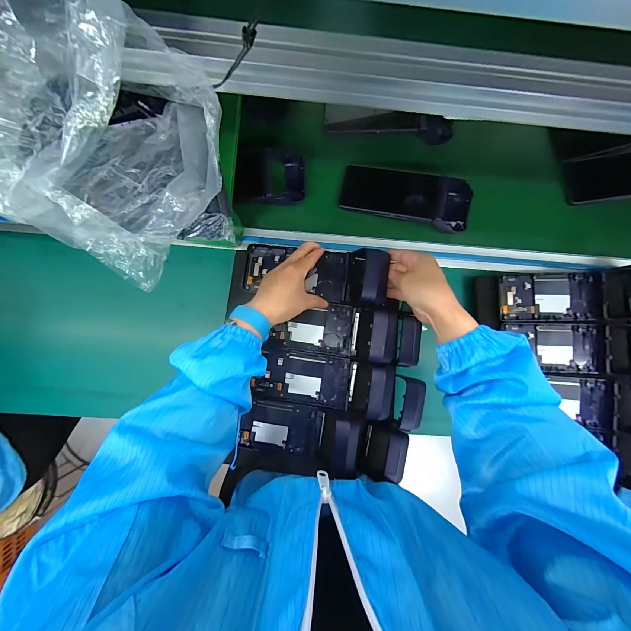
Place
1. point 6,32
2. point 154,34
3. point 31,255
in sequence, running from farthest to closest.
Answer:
point 31,255 > point 154,34 > point 6,32

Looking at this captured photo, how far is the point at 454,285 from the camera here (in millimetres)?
514

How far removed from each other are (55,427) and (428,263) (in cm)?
95.1

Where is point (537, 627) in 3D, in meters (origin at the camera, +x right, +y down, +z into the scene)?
(0.123, 0.173, 0.158)

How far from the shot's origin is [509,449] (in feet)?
0.920

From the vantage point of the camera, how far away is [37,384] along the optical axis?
550 mm

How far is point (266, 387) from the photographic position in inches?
17.89

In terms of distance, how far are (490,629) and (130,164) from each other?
0.489 m

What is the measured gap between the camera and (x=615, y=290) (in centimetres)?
50.2

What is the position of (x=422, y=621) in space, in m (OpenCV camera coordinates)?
(0.061, 0.173, 0.161)

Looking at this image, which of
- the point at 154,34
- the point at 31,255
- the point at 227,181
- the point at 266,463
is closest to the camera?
the point at 154,34

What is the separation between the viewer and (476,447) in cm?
30.2

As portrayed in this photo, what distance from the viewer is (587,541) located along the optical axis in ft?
0.656

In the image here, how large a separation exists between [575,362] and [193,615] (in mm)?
599

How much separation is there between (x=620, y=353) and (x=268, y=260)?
2.068 ft

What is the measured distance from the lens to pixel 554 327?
485 mm

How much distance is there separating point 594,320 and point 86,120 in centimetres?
70.9

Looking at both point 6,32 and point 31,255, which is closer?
point 6,32

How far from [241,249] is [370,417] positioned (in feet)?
1.105

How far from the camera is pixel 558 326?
483 millimetres

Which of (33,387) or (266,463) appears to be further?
(33,387)

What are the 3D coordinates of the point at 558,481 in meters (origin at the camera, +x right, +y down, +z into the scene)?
(0.205, 0.140, 0.241)
